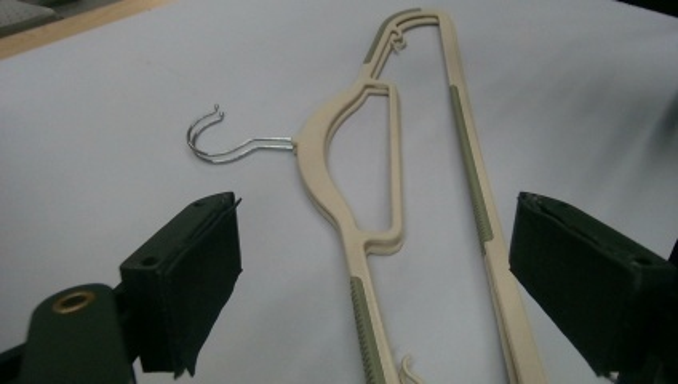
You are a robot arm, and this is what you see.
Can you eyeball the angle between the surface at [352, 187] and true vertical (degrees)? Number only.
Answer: 90
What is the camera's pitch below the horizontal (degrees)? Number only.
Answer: 52
